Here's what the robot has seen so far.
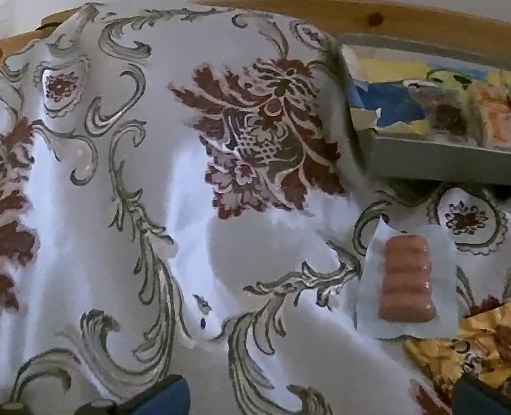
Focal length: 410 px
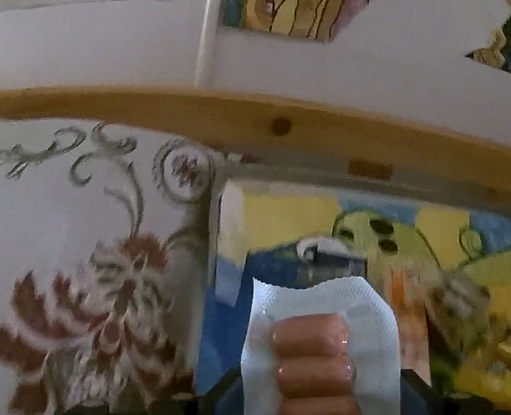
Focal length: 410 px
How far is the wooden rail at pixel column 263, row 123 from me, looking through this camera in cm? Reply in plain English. The estimated depth of the wooden rail at pixel column 263, row 123 from the camera is 42.1 centimetres.
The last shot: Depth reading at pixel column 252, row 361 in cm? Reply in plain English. The camera sees pixel column 252, row 361 at a depth of 15.0 centimetres.
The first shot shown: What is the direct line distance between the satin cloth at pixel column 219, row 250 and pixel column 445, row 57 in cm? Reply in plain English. Straight-line distance, the satin cloth at pixel column 219, row 250 to pixel column 445, row 57: 41.0 centimetres.
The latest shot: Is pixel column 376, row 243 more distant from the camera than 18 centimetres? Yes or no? yes
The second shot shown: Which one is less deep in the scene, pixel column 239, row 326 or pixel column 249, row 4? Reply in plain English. When pixel column 239, row 326 and pixel column 249, row 4 are compared by distance to the camera, the closer is pixel column 239, row 326.
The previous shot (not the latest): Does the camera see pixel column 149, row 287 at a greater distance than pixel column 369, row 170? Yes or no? no
